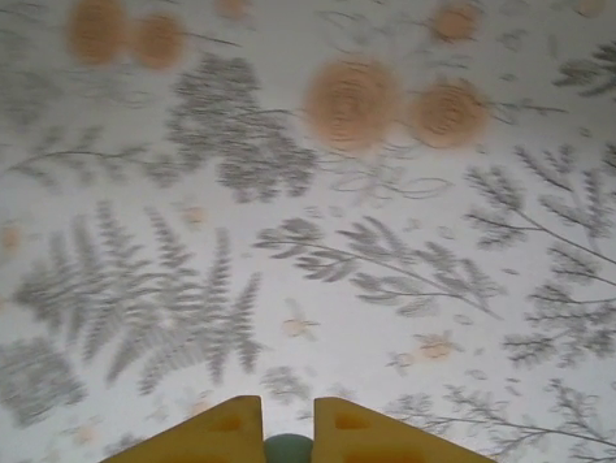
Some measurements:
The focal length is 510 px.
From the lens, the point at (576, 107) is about 200mm away.
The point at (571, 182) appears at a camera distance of 201mm.
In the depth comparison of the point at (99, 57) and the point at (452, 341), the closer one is the point at (452, 341).
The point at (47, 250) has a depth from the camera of 280mm.
